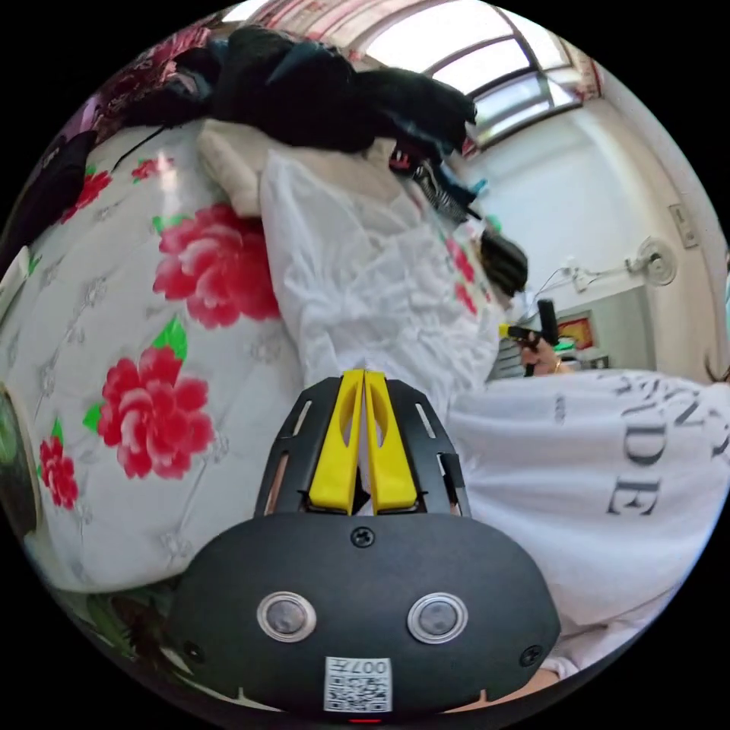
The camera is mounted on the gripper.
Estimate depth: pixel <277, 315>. It's roughly 24.4 cm from the lens.
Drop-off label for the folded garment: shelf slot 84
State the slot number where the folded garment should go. Slot 84
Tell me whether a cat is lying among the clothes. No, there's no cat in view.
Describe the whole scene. A black gripper with yellow fingers reaches toward a white garment on a pale surface printed with large red flowers and green leaves. Dark clothes are piled at the far end, and a person in a white top with dark lettering is on the right. Behind them are a bright window, a pale wall and what looks like a fan.
